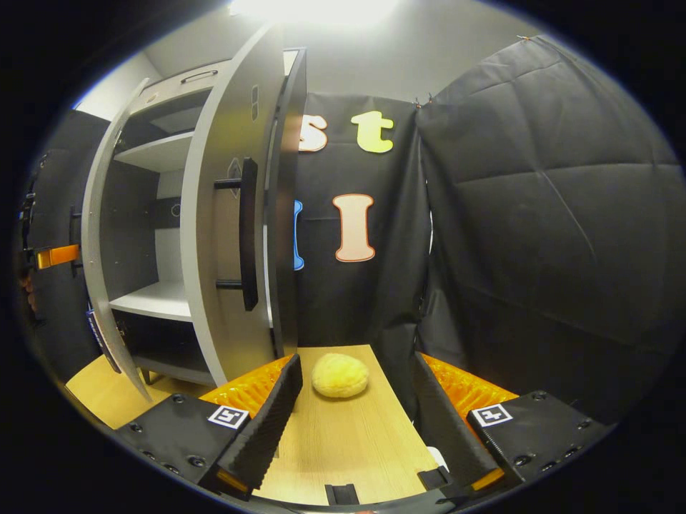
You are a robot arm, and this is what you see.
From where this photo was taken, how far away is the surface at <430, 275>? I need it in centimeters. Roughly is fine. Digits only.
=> 96
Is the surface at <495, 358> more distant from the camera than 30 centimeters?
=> Yes
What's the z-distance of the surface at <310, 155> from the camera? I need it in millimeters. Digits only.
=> 923
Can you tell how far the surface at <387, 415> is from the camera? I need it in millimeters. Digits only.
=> 461
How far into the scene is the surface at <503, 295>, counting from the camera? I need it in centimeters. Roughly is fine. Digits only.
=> 52
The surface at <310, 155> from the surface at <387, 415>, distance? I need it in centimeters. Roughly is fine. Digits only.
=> 111
